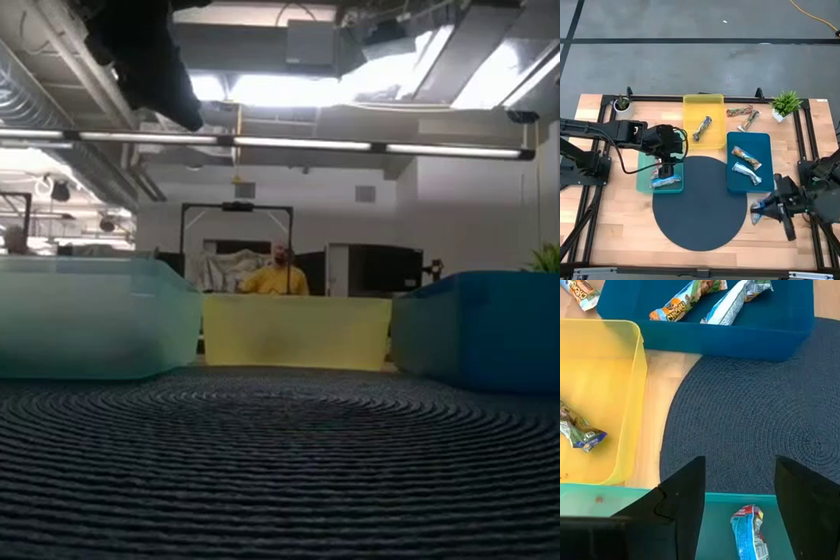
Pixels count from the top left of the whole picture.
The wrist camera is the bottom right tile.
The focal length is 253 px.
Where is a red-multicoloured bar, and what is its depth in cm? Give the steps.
Pixel: (746, 530)
Endpoints: (733, 535), (760, 532)
Span in pixels = sqrt((760 - 733)**2 + (535 - 532)**2) = 27 px
Real span ~ 2.7 cm
Depth = focal length * real span / span in pixels = 253 * 2.7 / 27 = 25.3 cm
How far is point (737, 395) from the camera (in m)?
0.328
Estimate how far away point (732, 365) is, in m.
0.343
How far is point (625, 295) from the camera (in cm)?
34.9
